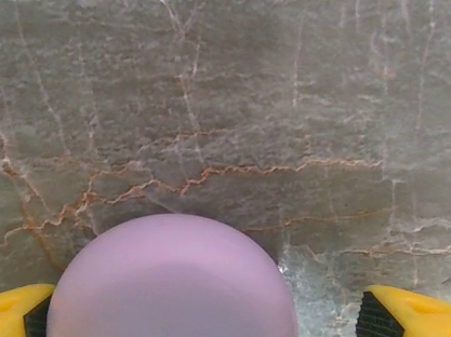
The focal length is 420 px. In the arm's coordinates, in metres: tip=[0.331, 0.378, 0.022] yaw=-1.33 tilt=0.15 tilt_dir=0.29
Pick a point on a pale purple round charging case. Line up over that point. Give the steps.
Pale purple round charging case: at (173, 315)
Where the gripper would land: (211, 304)
Offset right in the image ≈ -0.007 m
Offset up in the image ≈ 0.010 m (measured in the arm's xy plane; from this camera angle, the point appears below the landing spot)
Image right, in the arm's axes = (cos(yaw), sin(yaw)) = (cos(-1.33), sin(-1.33)) = (0.238, -0.971)
Image up, in the arm's axes = (-sin(yaw), cos(yaw)) = (0.971, 0.238)
Move = offset right * image right + offset up * image up = -0.007 * (0.238, -0.971) + 0.010 * (0.971, 0.238) = (0.008, 0.009) m
Goal = tip + move = (0.331, 0.378) + (0.008, 0.009) = (0.339, 0.387) m
Length of the move = sqrt(0.008^2 + 0.009^2) = 0.012 m
Lined up before the move (within 0.02 m)? 0.012 < 0.02, so yes
